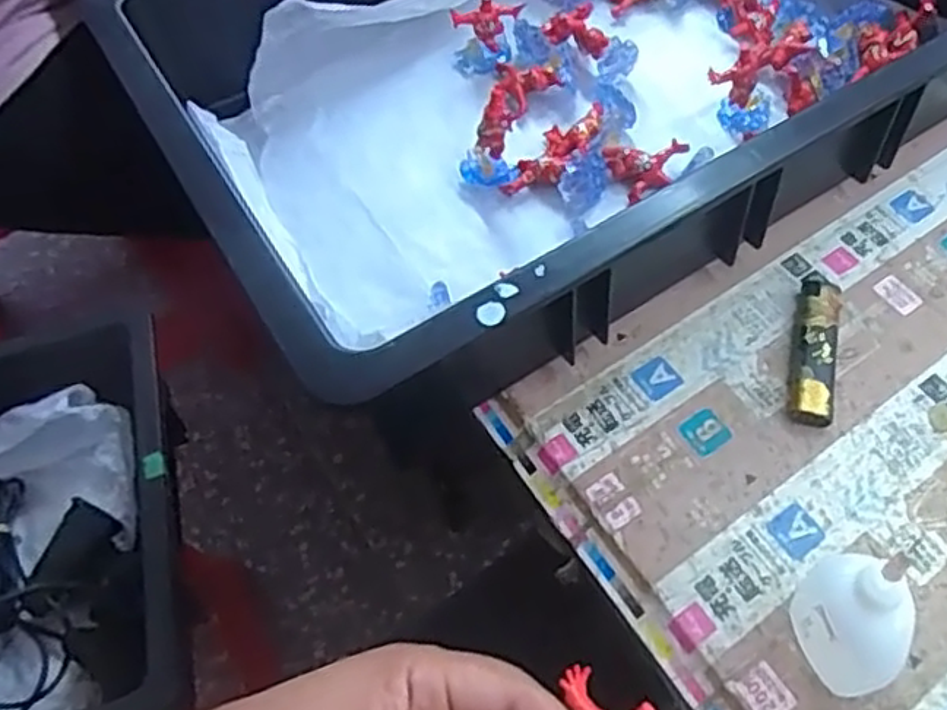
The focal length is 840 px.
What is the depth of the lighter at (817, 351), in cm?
42.3
